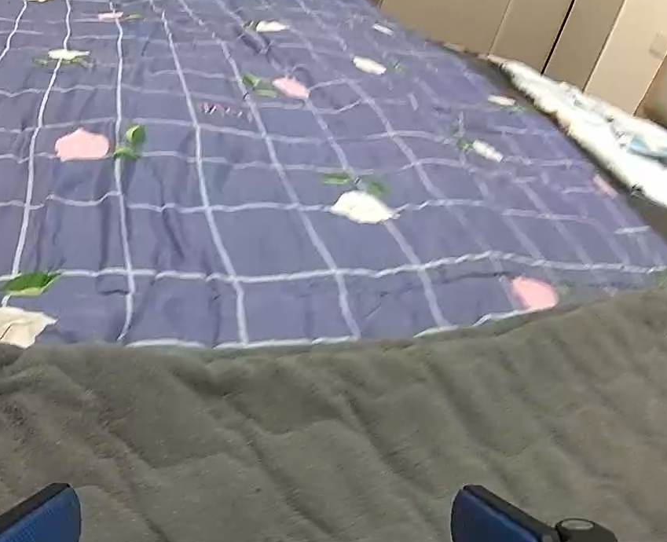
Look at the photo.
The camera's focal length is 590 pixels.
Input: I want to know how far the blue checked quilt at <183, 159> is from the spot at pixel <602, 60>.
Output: 224.6 cm
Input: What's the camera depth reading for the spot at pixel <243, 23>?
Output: 84.0 cm
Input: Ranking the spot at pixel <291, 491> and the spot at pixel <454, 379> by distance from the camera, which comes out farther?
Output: The spot at pixel <454, 379>
